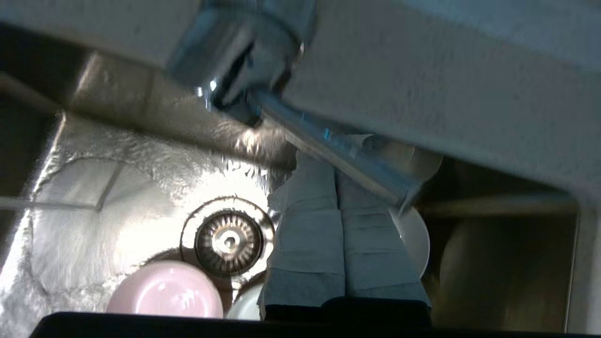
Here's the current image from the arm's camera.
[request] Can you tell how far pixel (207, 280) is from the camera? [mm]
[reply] 367 mm
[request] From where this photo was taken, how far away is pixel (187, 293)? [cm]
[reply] 36.3 cm
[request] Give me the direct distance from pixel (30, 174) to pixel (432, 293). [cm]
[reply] 49.9 cm
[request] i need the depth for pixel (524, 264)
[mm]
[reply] 258 mm
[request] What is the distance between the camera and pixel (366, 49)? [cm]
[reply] 20.5 cm
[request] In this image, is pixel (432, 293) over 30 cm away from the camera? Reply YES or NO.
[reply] YES
